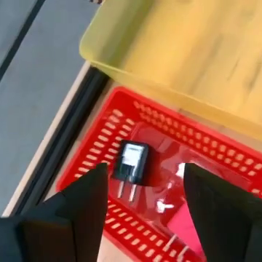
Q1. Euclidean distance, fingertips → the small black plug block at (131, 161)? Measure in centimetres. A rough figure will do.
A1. 10

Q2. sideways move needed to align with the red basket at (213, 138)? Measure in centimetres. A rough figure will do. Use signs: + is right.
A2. 5

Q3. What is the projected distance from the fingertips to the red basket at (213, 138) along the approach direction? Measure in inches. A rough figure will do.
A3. 3

